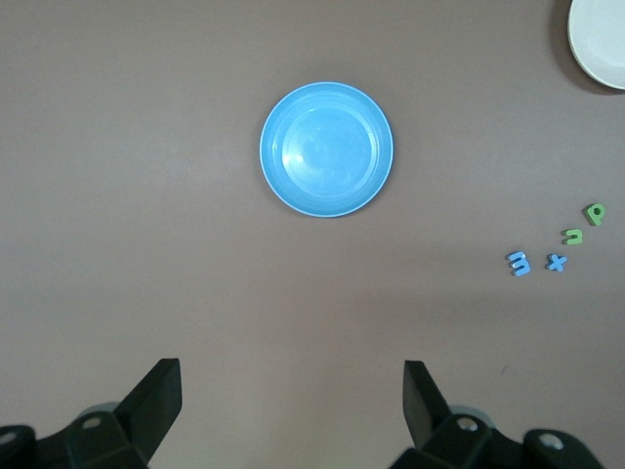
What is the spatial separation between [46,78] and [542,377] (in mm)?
931

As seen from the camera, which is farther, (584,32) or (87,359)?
(87,359)

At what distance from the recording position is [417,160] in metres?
0.59

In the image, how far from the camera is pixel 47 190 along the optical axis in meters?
0.60

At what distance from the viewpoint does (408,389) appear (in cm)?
14.4

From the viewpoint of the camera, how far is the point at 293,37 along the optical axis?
0.57 meters

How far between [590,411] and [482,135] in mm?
492

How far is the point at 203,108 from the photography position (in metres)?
0.59

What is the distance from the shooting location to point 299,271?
0.61 metres

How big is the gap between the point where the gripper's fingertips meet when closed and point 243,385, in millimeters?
514

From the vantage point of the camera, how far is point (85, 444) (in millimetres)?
95

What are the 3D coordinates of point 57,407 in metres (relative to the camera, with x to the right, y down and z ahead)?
(-0.443, 0.290, 0.643)

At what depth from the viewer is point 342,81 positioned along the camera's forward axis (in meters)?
0.58

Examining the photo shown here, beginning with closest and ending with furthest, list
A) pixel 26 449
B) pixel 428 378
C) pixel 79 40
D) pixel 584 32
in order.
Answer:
pixel 26 449 → pixel 428 378 → pixel 584 32 → pixel 79 40

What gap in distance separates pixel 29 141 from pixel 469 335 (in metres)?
0.77

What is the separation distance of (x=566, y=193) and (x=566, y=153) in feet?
0.20

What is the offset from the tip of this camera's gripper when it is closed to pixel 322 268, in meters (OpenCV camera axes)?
(0.022, -0.015, 0.444)

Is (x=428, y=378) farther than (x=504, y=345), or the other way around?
(x=504, y=345)

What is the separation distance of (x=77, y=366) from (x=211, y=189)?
0.38 m

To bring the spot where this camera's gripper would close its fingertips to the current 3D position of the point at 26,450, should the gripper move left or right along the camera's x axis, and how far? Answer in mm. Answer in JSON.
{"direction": "left", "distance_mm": 64}

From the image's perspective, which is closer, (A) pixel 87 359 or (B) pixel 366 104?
(B) pixel 366 104

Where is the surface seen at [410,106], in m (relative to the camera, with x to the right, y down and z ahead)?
(0.146, -0.204, 0.579)

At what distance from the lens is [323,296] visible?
0.61 meters

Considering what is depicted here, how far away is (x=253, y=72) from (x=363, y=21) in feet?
0.60

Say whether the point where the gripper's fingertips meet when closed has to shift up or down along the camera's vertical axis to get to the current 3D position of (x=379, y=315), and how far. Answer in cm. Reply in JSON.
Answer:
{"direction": "down", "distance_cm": 6.1}

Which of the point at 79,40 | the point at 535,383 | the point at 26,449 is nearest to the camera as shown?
the point at 26,449

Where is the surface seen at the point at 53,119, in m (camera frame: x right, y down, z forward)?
(-0.416, -0.189, 0.594)
